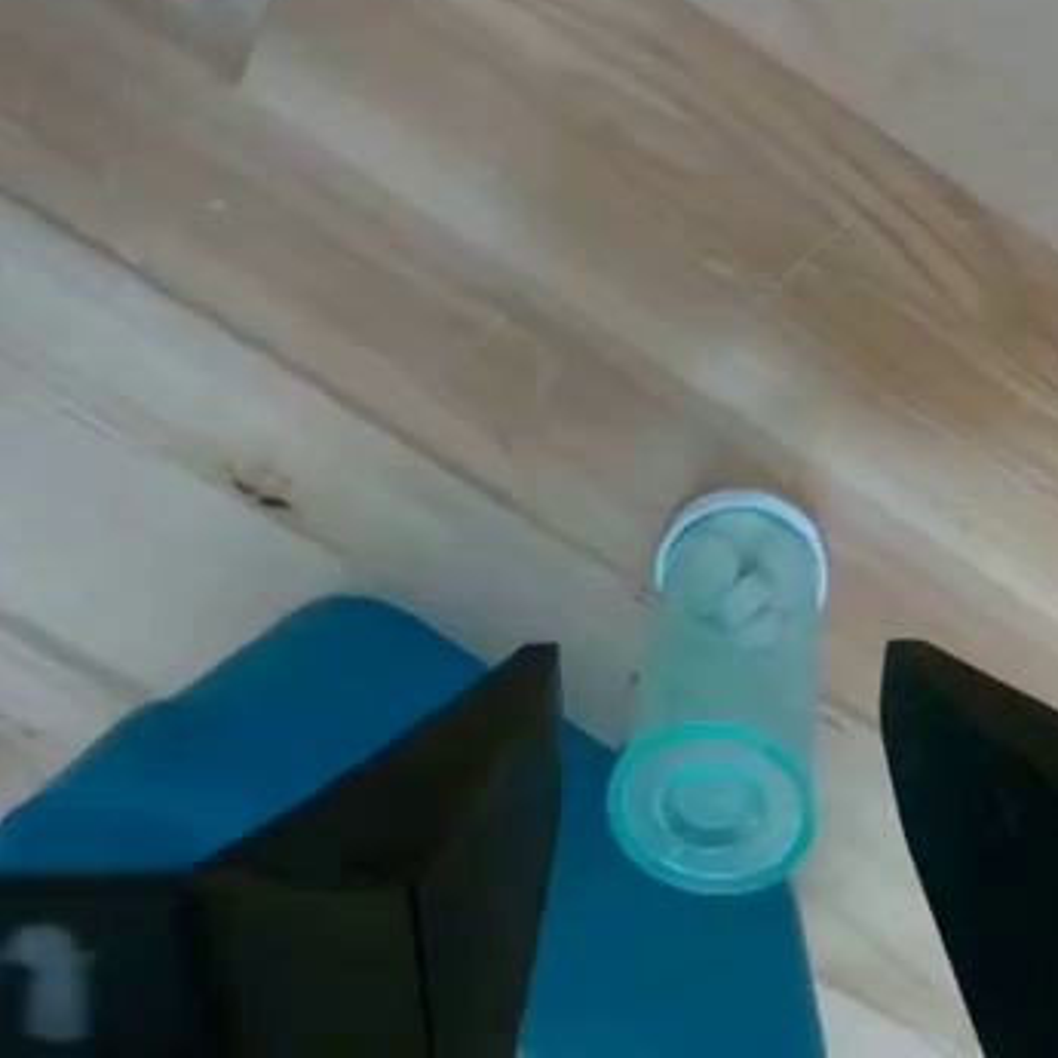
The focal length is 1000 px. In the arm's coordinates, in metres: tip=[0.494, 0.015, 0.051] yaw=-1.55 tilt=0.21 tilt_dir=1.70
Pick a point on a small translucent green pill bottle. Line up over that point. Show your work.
Small translucent green pill bottle: pixel (709, 706)
Going straight down, the gripper lands at: (735, 684)
Offset right in the image ≈ -0.003 m
Offset up in the image ≈ -0.002 m
Image right, in the arm's axes = (cos(yaw), sin(yaw)) = (cos(-1.55), sin(-1.55)) = (0.021, -1.000)
Image up, in the arm's axes = (-sin(yaw), cos(yaw)) = (1.000, 0.021)
Move = offset right * image right + offset up * image up = -0.003 * (0.021, -1.000) + (-0.002) * (1.000, 0.021) = (-0.002, 0.003) m
New position = tip + move = (0.494, 0.015) + (-0.002, 0.003) = (0.492, 0.018) m
Distance to move = sqrt((-0.002)^2 + 0.003^2) = 0.004 m
Lined up before the move (within 0.02 m)? 0.004 < 0.02, so yes
